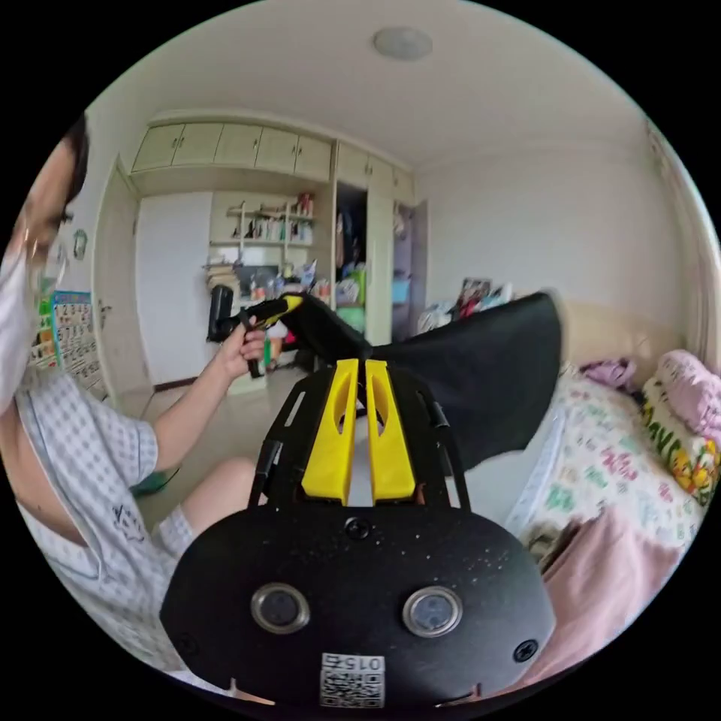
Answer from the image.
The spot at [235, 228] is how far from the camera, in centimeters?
roughly 271.2 cm
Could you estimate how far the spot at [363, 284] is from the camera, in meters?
roughly 3.510 m
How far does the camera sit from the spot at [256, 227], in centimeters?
roughly 274.5 cm
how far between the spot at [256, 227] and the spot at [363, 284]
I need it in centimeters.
roughly 206.1 cm
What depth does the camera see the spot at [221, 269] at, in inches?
roughly 89.1 in
